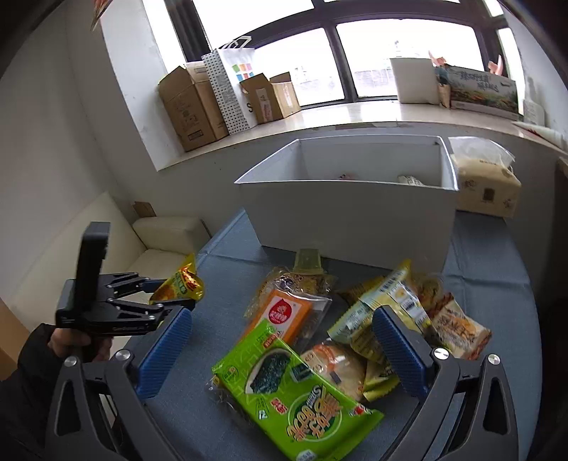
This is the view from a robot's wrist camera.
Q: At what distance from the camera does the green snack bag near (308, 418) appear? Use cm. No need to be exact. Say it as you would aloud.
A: Thirteen centimetres.
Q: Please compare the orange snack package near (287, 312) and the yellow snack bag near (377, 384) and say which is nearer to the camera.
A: The yellow snack bag.
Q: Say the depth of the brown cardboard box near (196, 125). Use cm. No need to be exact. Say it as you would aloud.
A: Seventy-eight centimetres.
